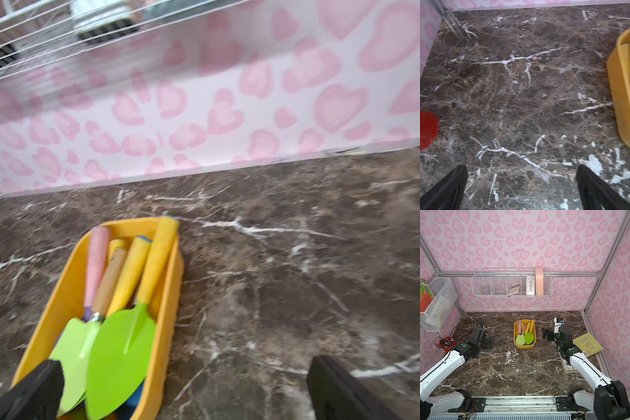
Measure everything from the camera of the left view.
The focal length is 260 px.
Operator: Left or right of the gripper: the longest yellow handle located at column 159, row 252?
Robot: left
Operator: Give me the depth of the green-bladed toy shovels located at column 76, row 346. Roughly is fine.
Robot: 31 cm
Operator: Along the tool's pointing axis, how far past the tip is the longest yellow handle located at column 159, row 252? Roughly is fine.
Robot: 20 cm
